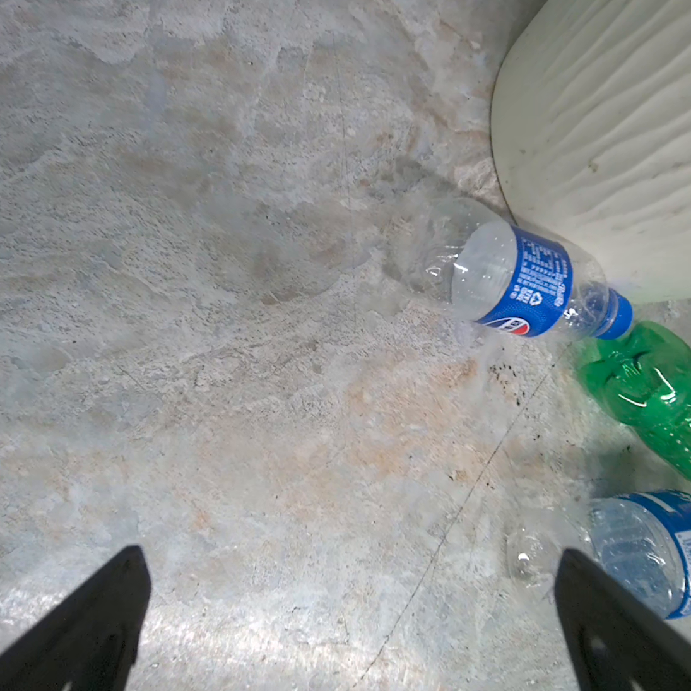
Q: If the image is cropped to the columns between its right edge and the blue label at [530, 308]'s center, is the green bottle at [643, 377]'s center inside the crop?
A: yes
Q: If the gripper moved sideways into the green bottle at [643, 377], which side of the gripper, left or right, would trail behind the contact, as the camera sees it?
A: left
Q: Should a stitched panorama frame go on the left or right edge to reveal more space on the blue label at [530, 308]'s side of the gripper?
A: right
